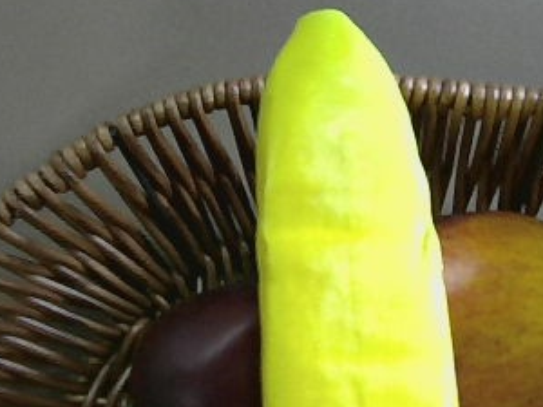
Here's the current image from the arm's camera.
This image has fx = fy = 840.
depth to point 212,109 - 0.21 meters
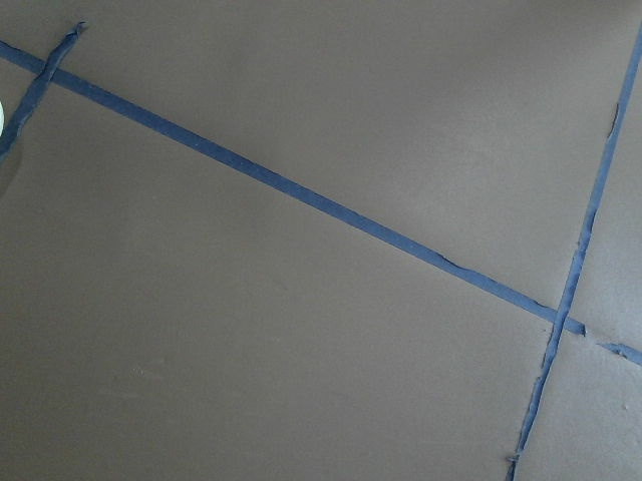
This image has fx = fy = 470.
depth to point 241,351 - 0.30 meters
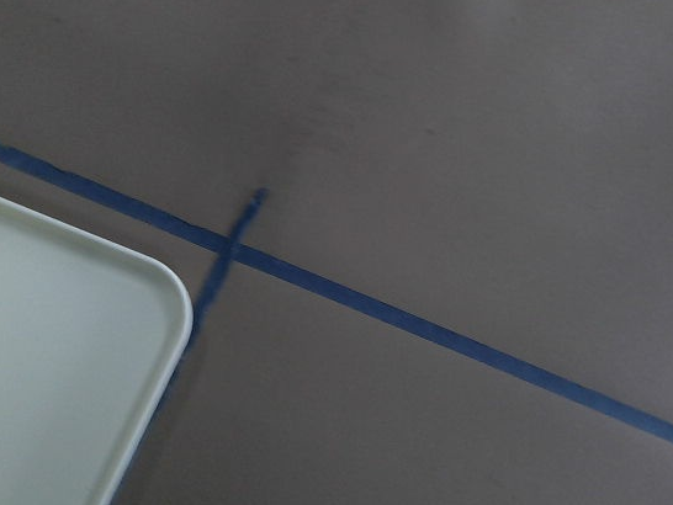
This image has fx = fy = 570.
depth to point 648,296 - 0.35 meters
